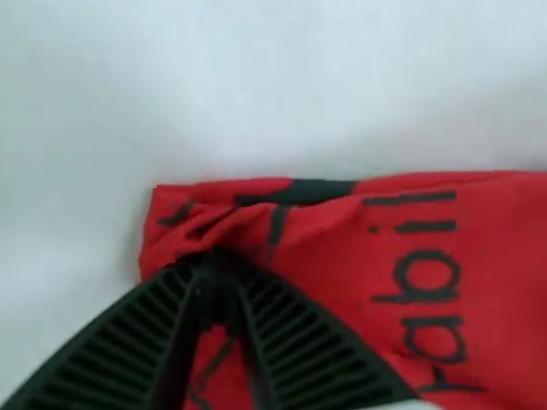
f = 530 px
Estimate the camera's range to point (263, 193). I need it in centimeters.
12.4 centimeters
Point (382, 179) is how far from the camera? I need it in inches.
5.0 inches
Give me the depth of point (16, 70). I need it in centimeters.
11.5 centimeters
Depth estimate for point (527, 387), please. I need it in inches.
5.2 inches
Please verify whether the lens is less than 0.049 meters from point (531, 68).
no
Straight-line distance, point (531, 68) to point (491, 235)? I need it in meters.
0.039 meters
